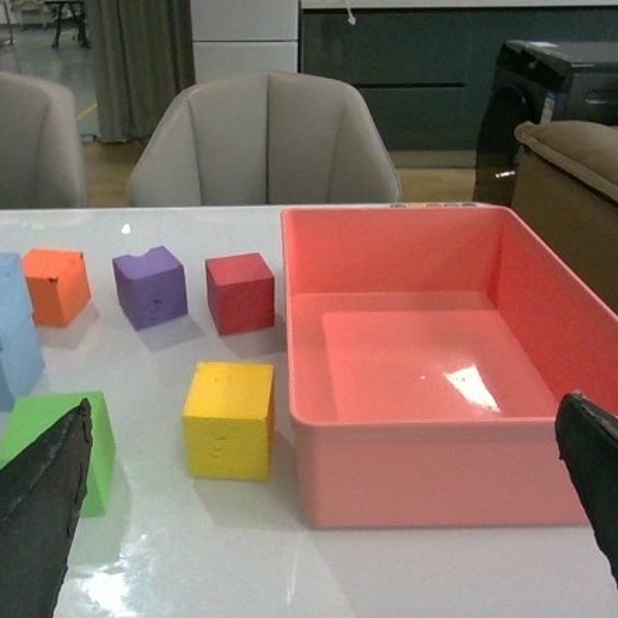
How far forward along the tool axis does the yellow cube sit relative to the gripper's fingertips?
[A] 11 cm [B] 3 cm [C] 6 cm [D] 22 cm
D
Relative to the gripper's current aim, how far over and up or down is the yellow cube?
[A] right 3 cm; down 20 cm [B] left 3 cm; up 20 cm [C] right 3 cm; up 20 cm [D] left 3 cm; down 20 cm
D
